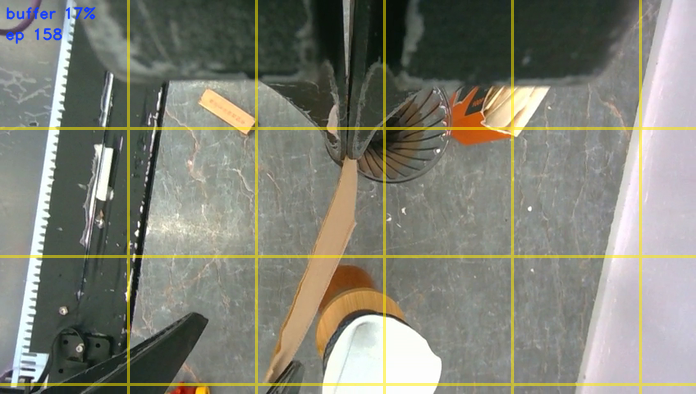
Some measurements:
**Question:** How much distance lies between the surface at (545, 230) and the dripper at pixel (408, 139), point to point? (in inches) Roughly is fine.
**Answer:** 14

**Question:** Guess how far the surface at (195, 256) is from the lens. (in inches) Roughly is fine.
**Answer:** 19

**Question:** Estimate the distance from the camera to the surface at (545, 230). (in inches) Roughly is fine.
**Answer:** 22

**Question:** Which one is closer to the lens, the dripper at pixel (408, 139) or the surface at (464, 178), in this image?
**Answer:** dripper at pixel (408, 139)

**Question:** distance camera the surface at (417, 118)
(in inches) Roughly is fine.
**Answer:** 14

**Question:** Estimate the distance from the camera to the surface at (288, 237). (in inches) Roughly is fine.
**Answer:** 20

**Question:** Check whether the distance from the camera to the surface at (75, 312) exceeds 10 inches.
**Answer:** Yes

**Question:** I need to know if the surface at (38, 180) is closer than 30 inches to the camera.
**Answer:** Yes

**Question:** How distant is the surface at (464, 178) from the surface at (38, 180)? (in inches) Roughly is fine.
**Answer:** 23

